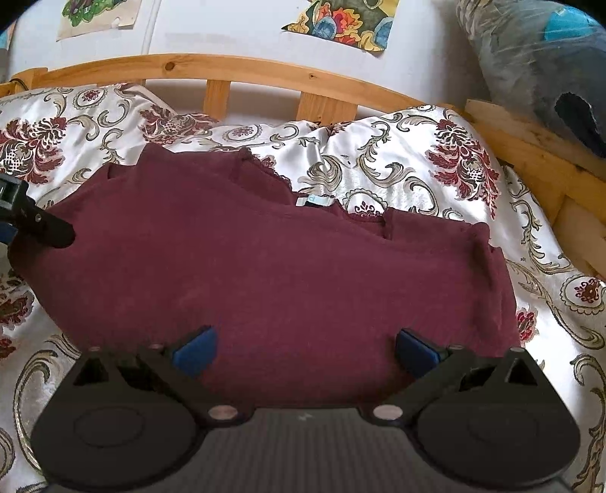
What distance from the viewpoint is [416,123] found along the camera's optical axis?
416mm

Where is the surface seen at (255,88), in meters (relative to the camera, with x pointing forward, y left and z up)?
(0.480, 0.102, 0.352)

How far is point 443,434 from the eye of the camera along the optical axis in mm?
46

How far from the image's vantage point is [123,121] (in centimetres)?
37.2

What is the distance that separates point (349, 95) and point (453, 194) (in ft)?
1.026

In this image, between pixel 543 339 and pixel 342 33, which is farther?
pixel 342 33

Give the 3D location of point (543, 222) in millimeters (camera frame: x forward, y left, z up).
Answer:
(302, -350, 61)

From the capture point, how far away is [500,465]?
33 mm

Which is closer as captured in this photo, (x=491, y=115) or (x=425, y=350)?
(x=425, y=350)

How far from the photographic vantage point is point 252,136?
1.414 feet

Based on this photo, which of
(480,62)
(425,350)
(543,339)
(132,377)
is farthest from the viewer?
(480,62)

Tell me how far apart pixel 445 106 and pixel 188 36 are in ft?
1.958

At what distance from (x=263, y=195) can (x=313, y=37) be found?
46.0cm

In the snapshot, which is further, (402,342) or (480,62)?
(480,62)

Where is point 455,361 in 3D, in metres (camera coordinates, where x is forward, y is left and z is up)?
(0.078, -0.048, -0.032)

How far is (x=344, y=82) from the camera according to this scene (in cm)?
47.5

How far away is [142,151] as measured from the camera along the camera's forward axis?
28.1 centimetres

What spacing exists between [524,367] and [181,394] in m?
0.107

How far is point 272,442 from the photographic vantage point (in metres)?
0.048

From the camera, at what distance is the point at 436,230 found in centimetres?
25.6

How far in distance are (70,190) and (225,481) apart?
14.49 inches

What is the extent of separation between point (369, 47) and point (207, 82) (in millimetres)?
364

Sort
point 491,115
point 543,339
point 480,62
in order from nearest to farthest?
point 543,339 < point 480,62 < point 491,115
